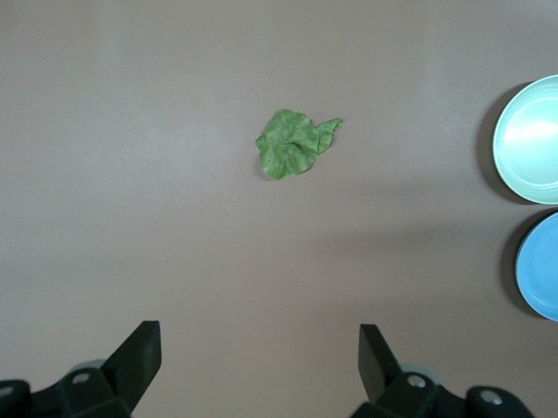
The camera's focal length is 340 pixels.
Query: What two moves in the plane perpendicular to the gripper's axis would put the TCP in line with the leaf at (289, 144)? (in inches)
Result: 0.9in right, then 5.5in up.
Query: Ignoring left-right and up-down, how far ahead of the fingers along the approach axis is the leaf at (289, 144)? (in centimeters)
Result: 39.3cm.
